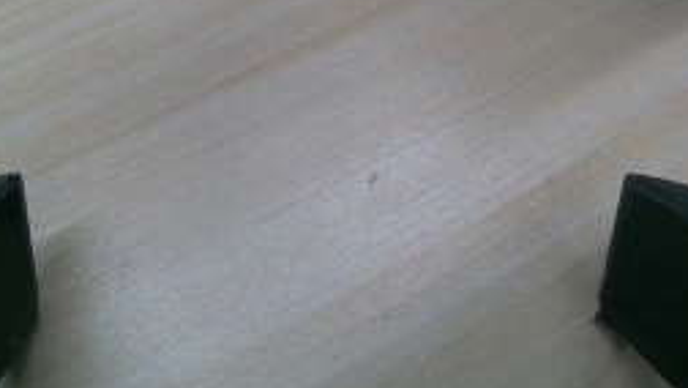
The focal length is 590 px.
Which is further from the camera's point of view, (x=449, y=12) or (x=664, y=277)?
(x=449, y=12)

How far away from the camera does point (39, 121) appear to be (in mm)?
113

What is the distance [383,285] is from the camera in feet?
0.359

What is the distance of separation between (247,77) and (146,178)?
3.0 centimetres

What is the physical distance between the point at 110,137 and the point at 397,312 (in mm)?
64

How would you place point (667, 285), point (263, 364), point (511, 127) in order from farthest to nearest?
point (511, 127) > point (263, 364) > point (667, 285)

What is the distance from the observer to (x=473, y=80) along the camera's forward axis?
129 millimetres

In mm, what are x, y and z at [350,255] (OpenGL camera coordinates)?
(1, -11, -111)

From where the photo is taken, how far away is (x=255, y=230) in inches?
4.33

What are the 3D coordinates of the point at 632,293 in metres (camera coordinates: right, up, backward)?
(0.039, -0.014, -0.089)

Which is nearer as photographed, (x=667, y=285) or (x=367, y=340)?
(x=667, y=285)

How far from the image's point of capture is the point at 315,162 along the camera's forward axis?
0.384 ft

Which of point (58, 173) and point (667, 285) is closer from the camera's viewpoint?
point (667, 285)

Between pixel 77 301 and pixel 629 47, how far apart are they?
125 millimetres

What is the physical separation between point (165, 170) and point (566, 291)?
7.7 centimetres

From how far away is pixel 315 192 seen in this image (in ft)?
0.376

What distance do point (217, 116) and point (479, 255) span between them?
0.057 m

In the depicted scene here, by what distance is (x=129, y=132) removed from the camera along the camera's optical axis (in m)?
0.114

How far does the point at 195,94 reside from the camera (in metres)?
0.120

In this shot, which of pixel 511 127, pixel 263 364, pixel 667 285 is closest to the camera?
pixel 667 285

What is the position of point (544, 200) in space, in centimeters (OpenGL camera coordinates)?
(3.8, -0.1, -12.0)

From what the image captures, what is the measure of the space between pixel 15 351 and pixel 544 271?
0.089 metres

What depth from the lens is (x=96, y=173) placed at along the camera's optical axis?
0.110m
